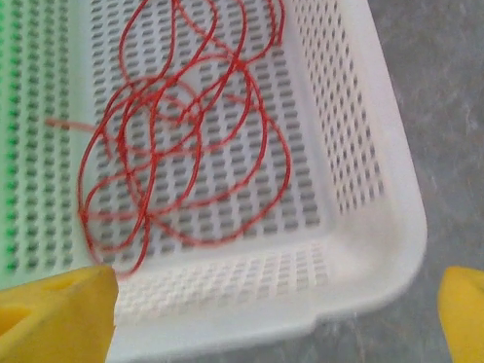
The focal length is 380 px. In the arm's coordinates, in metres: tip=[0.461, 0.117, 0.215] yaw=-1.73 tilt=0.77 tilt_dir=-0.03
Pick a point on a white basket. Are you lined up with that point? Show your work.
White basket: pixel (391, 174)
Where the gripper would land if lowered straight down: (306, 272)
Gap right in the image: about 0.045 m
Gap up in the image: about 0.047 m
Image right, in the arm's axes = (cos(yaw), sin(yaw)) = (cos(-1.73), sin(-1.73)) = (-0.159, -0.987)
Image up, in the arm's axes = (-sin(yaw), cos(yaw)) = (0.987, -0.159)
Move = gap right * image right + gap up * image up = 0.045 * (-0.159, -0.987) + 0.047 * (0.987, -0.159) = (0.039, -0.052) m
Target = tip + move = (0.461, 0.117) + (0.039, -0.052) = (0.500, 0.065) m
Distance to move = sqrt(0.039^2 + (-0.052)^2) = 0.065 m
Lined up (within 0.02 m)? 0.065 >= 0.02, so no
